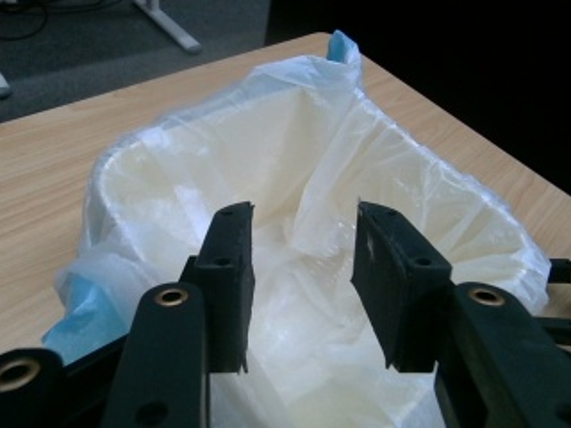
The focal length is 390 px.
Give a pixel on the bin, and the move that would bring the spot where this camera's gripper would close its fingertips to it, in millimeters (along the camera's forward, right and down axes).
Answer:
[102,191], offset (41, -79, -17)

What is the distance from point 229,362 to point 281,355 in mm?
191

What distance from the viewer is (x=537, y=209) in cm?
43.3

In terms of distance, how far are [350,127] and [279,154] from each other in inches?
1.99

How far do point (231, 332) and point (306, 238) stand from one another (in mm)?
198

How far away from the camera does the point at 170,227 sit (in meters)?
0.20

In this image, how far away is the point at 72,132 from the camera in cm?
36.4

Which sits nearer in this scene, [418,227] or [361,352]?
[418,227]

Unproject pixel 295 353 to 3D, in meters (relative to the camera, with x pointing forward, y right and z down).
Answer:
(0.261, 0.006, 0.094)

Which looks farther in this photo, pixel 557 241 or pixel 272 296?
pixel 557 241

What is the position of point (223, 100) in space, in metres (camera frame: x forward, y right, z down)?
(0.201, -0.032, -0.059)

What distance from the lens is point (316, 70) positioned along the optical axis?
22.2cm

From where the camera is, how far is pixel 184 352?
0.06m

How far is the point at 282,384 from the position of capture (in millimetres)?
247

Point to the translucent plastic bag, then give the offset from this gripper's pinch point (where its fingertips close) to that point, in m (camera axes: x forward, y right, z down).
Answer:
(307,152), offset (0.141, 0.010, -0.048)

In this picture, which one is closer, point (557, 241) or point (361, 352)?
point (361, 352)

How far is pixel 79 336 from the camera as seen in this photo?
0.11 meters

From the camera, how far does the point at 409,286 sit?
7.5 cm

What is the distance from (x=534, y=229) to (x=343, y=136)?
0.29 metres
